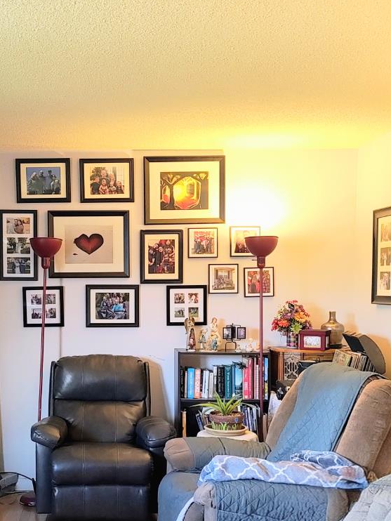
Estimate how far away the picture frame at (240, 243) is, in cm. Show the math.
Edges: (229, 233), (260, 233)
Physical span ~ 22.4 cm
Apparent span = 260 - 229 = 31 px
Focal length ~ 760 px
Distance = focal length * physical span / apparent span = 760 * 22.4 / 31 = 549.2 cm
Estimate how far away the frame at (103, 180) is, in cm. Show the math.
Edges: (80, 180), (133, 180)
Physical span ~ 37.8 cm
Apparent span = 133 - 80 = 53 px
Distance = focal length * physical span / apparent span = 760 * 37.8 / 53 = 542.0 cm
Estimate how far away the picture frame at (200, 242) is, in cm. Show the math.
Edges: (202, 226), (202, 258)
Physical span ~ 22.6 cm
Apparent span = 258 - 226 = 32 px
Distance = focal length * physical span / apparent span = 760 * 22.6 / 32 = 536.8 cm
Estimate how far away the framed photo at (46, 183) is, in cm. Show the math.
Edges: (16, 180), (70, 180)
Physical span ~ 38.2 cm
Apparent span = 70 - 16 = 54 px
Distance = focal length * physical span / apparent span = 760 * 38.2 / 54 = 537.6 cm
